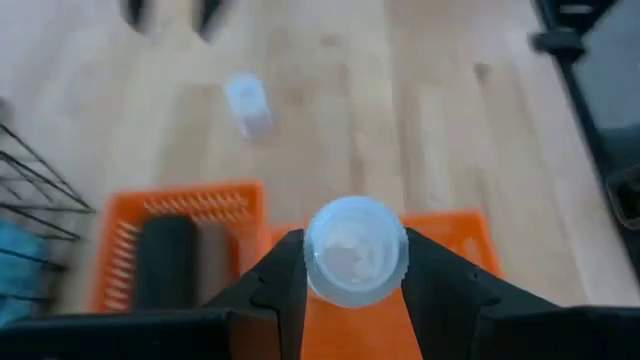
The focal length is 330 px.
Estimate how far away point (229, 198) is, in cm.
24.0
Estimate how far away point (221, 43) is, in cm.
37.1
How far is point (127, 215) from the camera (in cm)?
22.9
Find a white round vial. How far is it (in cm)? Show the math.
Position in the image: (355, 249)
Edge pixels: (356, 196), (356, 307)
Size in pixels = 307 − 196 = 111 px
Physical size ≈ 3.2 cm
Distance from the camera = focal length × physical size / size in pixels = 330 × 3.2 / 111 = 9.5 cm
